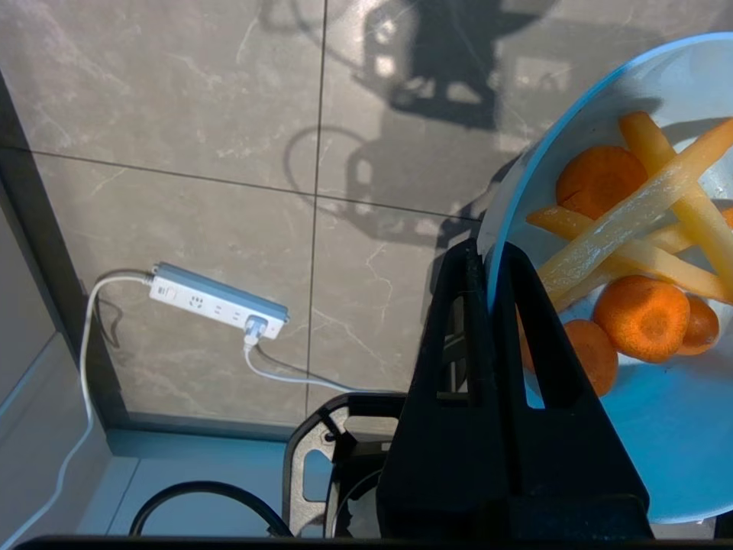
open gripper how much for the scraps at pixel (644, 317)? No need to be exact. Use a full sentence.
Width-wise, the scraps at pixel (644, 317) comes in at 3 centimeters.
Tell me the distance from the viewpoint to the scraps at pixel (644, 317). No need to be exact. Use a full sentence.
From the lens, the scraps at pixel (644, 317) is about 16 centimeters away.
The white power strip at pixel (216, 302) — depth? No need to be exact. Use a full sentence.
The white power strip at pixel (216, 302) sits 79 centimeters from the camera.
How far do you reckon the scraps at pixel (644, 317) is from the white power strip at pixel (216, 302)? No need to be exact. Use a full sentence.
The distance separating the scraps at pixel (644, 317) and the white power strip at pixel (216, 302) is roughly 77 centimeters.
